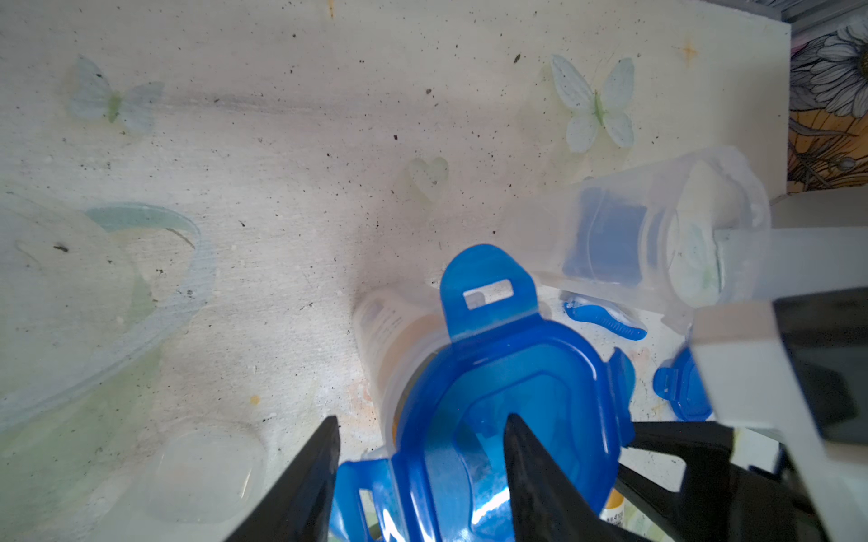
Which direction, left or right, aligns the end effector with the blue lid seen at (x=679, y=386)?
(A) right (B) left
(A) right

How far away along the pointing direction is the blue lid seen at (x=679, y=386) from the gripper fingertips?
(A) 31.1 cm (B) 18.6 cm (C) 11.1 cm (D) 52.1 cm
(B) 18.6 cm

